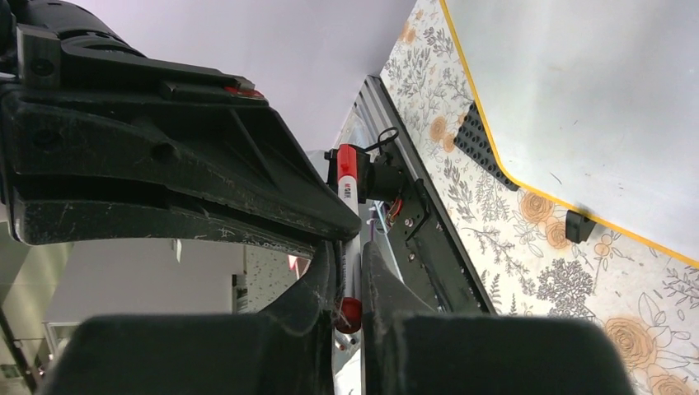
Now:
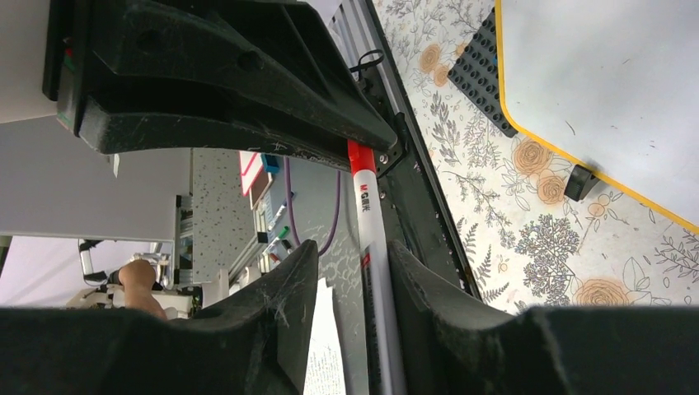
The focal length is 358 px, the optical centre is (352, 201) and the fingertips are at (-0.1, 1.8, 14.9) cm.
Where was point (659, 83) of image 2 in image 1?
[604, 137]
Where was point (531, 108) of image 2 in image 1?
[521, 164]
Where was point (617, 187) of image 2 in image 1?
[611, 226]
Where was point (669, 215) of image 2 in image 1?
[662, 249]
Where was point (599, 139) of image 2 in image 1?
[580, 186]
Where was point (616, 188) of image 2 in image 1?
[610, 228]
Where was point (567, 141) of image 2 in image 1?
[557, 190]
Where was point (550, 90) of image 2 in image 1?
[530, 149]
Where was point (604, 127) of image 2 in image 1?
[580, 176]
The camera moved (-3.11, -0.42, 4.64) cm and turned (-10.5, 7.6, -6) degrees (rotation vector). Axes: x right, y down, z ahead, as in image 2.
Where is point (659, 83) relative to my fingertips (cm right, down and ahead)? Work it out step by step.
Same point in image 1: (604, 137)
Lens distortion: small
Without the rotation = (604, 137) rotated by (10.5, -7.6, 6) degrees = (556, 98)
Shift in x = 556 - 659 = -103 px
Pixels from centre = 556 - 352 = 204 px
Depth = (focal length · move right - pixels from centre · move ahead) / shift = (358 · (-3.11) - 204 · 4.64) / (-103) = (-1113.38 - 946.56) / (-103) = -2059.94 / (-103) = 20.0 cm
Right of the camera ≈ 17.4 cm
Down from the camera ≈ -6.7 cm
Offset = (right, down, depth) - fingertips = (17.4, -6.7, 20.0) - (-0.1, 1.8, 14.9) = (17.5, -8.5, 5.1) cm
Between the fingers? no
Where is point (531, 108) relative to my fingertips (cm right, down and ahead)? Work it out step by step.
Same point in image 1: (521, 164)
Lens distortion: small
Without the rotation = (521, 164) rotated by (10.5, -7.6, 6) degrees = (476, 115)
Shift in x = 476 - 531 = -55 px
Pixels from centre = 476 - 352 = 124 px
Depth = (focal length · move right - pixels from centre · move ahead) / shift = (358 · (-3.11) - 124 · 4.64) / (-55) = (-1113.38 - 575.36) / (-55) = -1688.74 / (-55) = 30.7 cm
Right of the camera ≈ 15.5 cm
Down from the camera ≈ -8.2 cm
Offset = (right, down, depth) - fingertips = (15.5, -8.2, 30.7) - (-0.1, 1.8, 14.9) = (15.6, -10.0, 15.8) cm
Between the fingers? no
